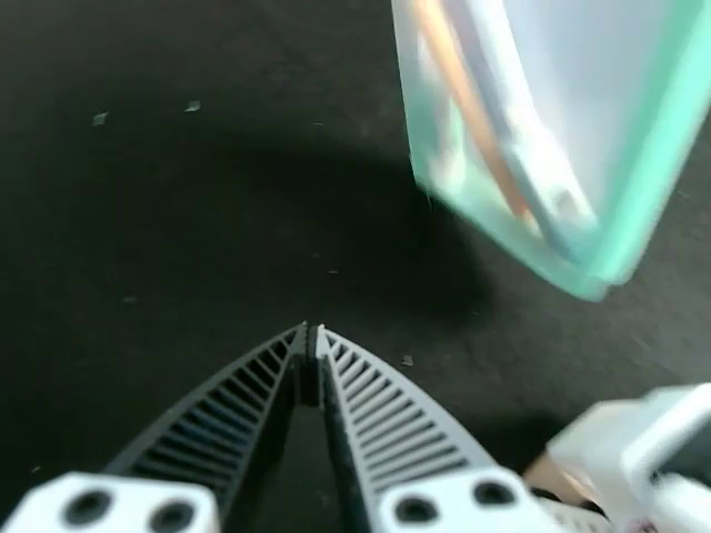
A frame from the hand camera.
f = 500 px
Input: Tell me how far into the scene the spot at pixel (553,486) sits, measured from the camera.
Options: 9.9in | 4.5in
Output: 9.9in
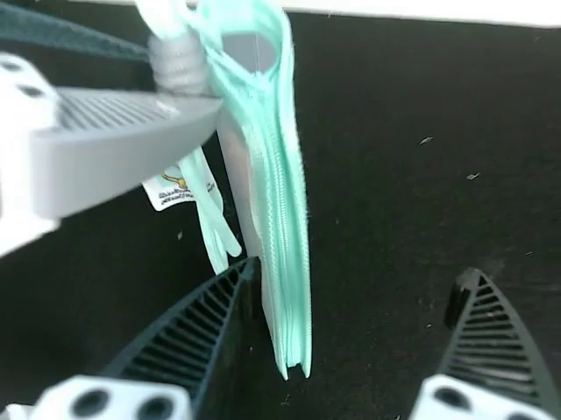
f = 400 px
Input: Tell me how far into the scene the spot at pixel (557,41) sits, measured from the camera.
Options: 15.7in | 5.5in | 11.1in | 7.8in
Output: 15.7in
